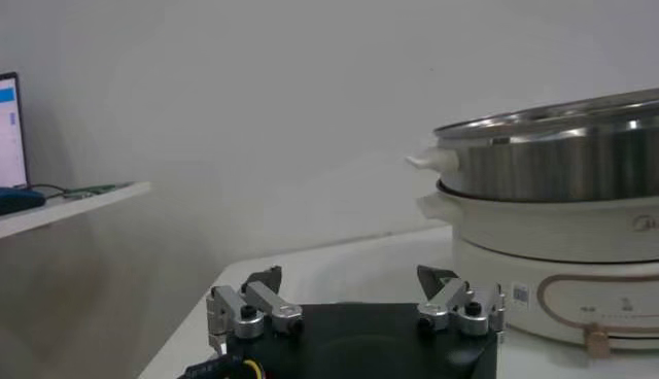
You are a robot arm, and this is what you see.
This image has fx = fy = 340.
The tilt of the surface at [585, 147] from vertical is 2°.
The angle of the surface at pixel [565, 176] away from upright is 1°.
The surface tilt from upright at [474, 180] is 2°.
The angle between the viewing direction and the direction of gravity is 81°.
